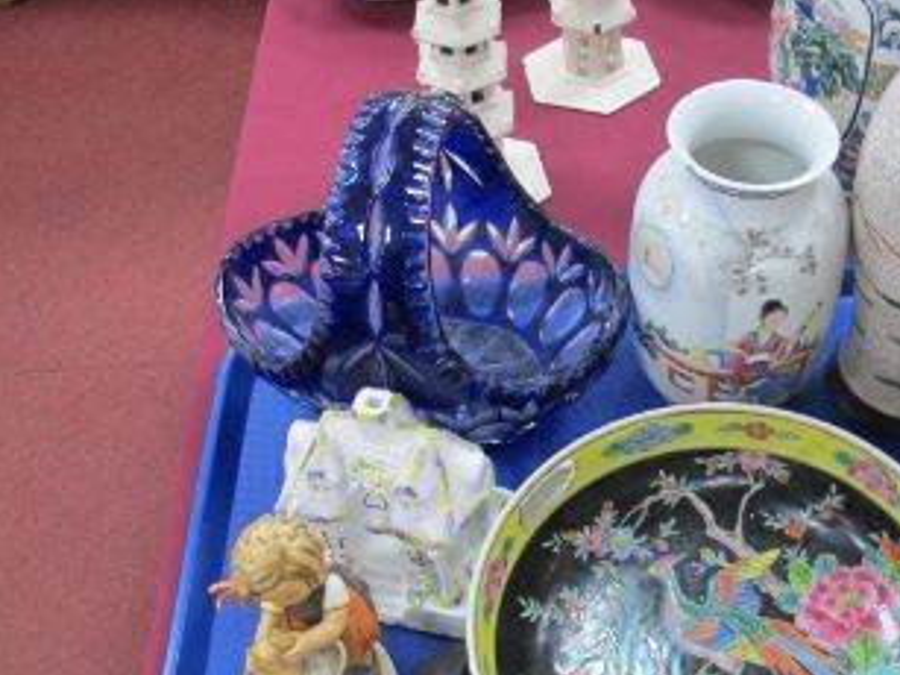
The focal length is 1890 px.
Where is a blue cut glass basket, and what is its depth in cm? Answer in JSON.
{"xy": [426, 283], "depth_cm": 91.2}
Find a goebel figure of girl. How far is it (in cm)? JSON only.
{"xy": [309, 661], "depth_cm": 85.2}
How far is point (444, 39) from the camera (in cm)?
106.6
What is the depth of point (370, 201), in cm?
90.0
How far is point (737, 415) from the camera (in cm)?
98.5
